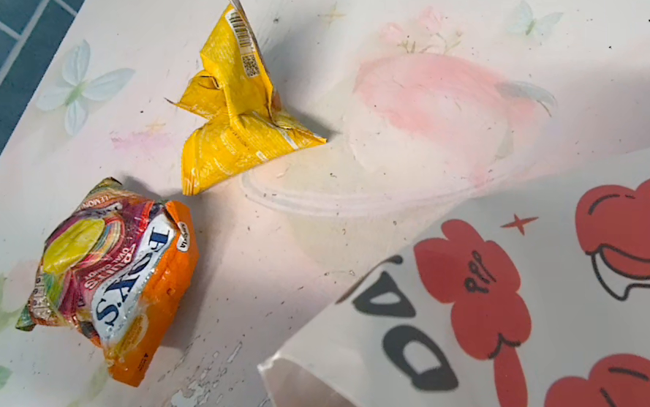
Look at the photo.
Q1. Which one's further back, the surface at (480,307) or the surface at (163,112)?
a. the surface at (480,307)
b. the surface at (163,112)
A1. b.

Q2. From this vantage point, how far off is the surface at (260,208)?
a. 838mm
b. 449mm
c. 240mm
d. 1565mm
A2. b.

Q3. Quick check: how far is the surface at (96,136) from the surface at (197,328)?
a. 239mm
b. 474mm
A3. a.

Q4. How far is the surface at (96,136) from me, looking through this camera?
a. 1242mm
b. 270mm
c. 580mm
d. 126mm
A4. c.

Q5. What's the z-distance of the surface at (93,38) from the camera?
a. 298mm
b. 647mm
c. 1408mm
A5. b.

Q6. What's the distance to the surface at (197,328) from the camera position?
a. 436mm
b. 224mm
c. 848mm
A6. a.

Q7. Estimate how far from the lens the surface at (304,214) is.
a. 426mm
b. 799mm
c. 2813mm
d. 1499mm
A7. a.

Q8. how far the surface at (163,112) from the surface at (480,307)
a. 483mm
b. 157mm
c. 90mm
d. 275mm
A8. a.

